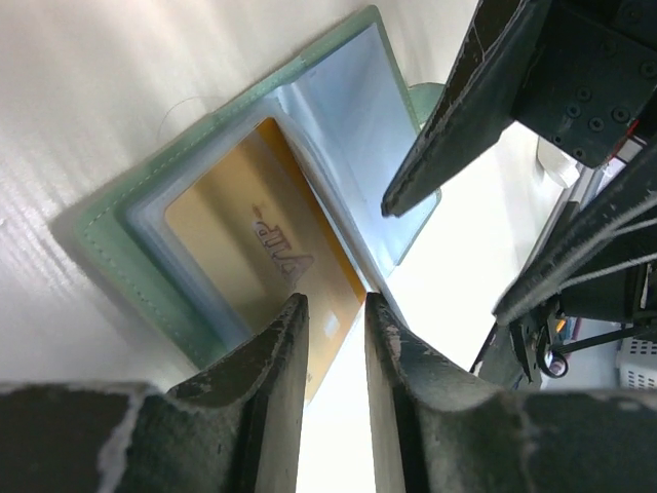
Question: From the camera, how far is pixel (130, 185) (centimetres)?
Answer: about 12.1 centimeters

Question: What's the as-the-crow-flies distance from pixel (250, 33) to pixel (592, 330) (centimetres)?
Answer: about 40.2 centimeters

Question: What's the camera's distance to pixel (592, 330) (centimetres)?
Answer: about 40.4 centimeters

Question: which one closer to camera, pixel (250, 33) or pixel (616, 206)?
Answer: pixel (616, 206)

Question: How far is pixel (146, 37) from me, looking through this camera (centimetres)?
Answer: about 12.4 centimeters

